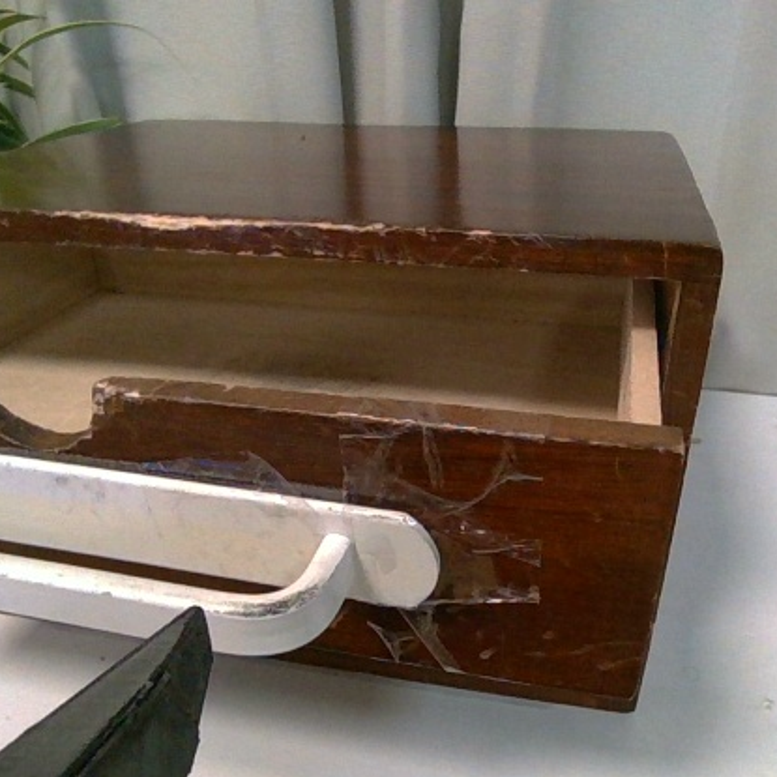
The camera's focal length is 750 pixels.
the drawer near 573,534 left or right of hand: right
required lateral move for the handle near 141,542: left
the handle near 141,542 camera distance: 197 mm
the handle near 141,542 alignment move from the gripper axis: 88 mm left, 48 mm down
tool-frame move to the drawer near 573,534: 22 mm right, 31 mm down, 63 mm forward
